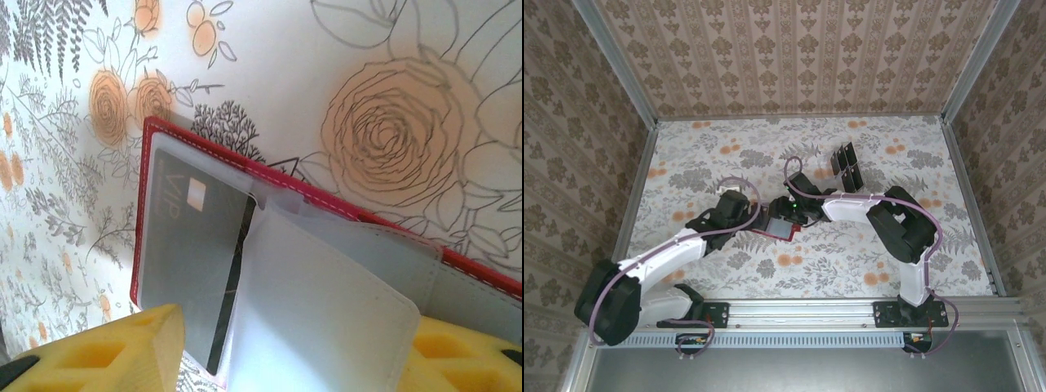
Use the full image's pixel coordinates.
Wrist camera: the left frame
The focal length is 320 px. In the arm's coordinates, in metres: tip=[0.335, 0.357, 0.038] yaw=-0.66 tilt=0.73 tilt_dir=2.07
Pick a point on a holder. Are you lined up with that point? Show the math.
Holder: at (155, 204)
Spot straight below the gripper: (306, 290)
Error right in the image: about -0.067 m
Error up in the image: about 0.025 m
Image right, in the arm's axes = (cos(yaw), sin(yaw)) = (cos(-0.66), sin(-0.66)) = (0.790, -0.613)
Image up, in the arm's axes = (-sin(yaw), cos(yaw)) = (0.613, 0.790)
Move = error right * image right + error up * image up = -0.067 * (0.790, -0.613) + 0.025 * (0.613, 0.790) = (-0.038, 0.061) m
Goal = tip + move = (0.335, 0.357) + (-0.038, 0.061) = (0.297, 0.418) m
Length of the move = sqrt((-0.038)^2 + 0.061^2) = 0.072 m
Lined up (within 0.02 m)? 0.072 >= 0.02, so no
